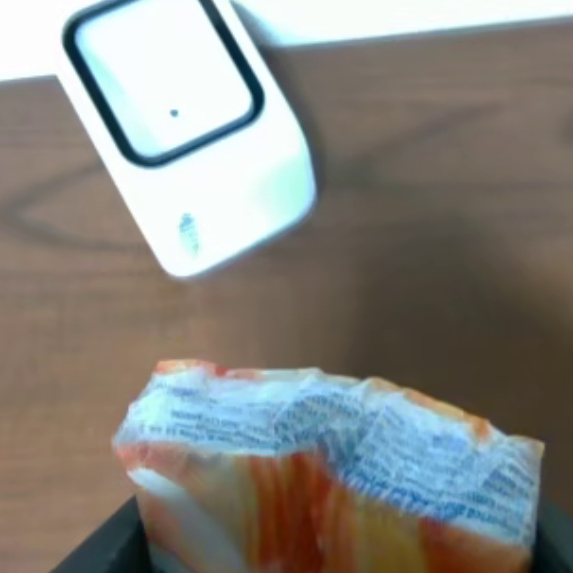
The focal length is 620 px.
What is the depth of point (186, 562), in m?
0.076
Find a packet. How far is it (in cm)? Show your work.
Pixel: (337, 496)
Edges: (140, 507), (536, 507)
Span in the image = 536 - 140 = 396 px
Real span ≈ 4.8 cm
Depth = focal length · real span / span in the image = 620 · 4.8 / 396 = 7.5 cm
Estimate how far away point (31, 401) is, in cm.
29.6
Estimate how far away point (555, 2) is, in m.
0.377
